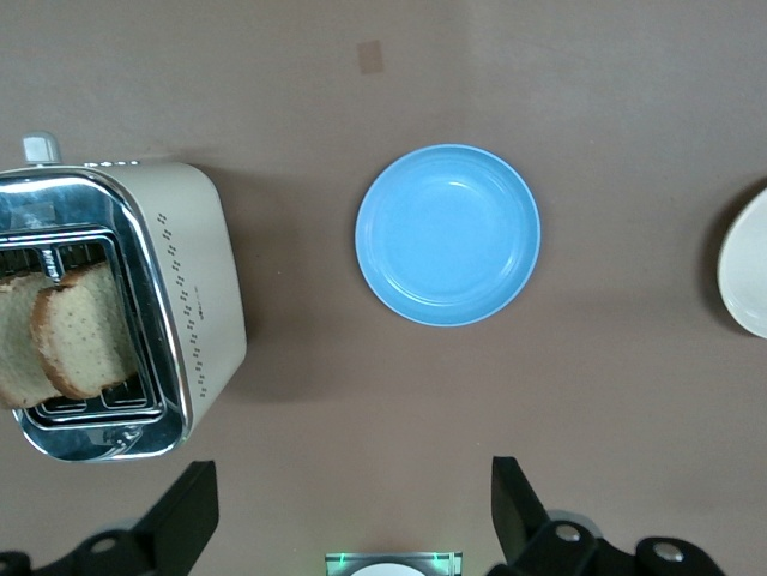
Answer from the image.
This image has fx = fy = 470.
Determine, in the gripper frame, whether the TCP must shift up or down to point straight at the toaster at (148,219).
up
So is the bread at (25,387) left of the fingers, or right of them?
left
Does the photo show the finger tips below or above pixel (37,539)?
above
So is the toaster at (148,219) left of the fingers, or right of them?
left
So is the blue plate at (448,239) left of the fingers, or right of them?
right
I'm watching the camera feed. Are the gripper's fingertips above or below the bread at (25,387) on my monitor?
below
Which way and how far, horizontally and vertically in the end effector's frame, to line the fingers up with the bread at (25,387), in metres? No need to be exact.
0.27 metres to the left; 0.03 metres down
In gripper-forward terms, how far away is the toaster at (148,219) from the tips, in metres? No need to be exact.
0.20 metres
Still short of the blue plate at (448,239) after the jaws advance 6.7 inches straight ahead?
yes
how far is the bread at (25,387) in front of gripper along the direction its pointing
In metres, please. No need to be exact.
0.19 metres
